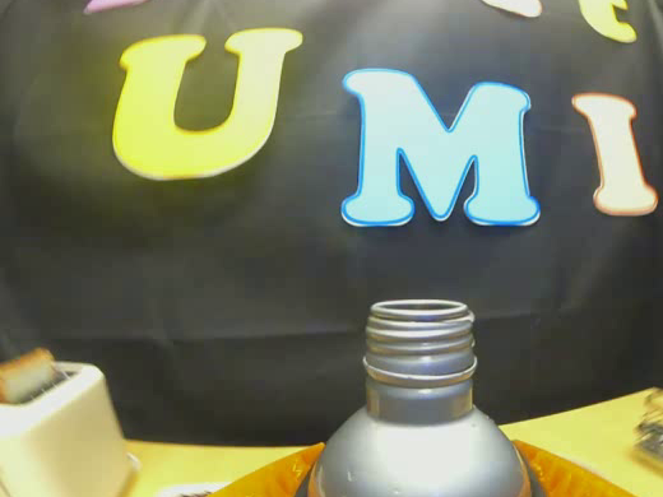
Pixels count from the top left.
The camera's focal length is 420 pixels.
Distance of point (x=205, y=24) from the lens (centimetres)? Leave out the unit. 65.4
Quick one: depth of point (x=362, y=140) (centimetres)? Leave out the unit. 65.1
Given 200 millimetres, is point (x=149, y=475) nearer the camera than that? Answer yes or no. No.
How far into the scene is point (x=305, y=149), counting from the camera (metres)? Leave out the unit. 0.642
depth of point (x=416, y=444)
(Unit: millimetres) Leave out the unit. 92
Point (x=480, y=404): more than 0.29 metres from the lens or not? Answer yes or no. Yes.
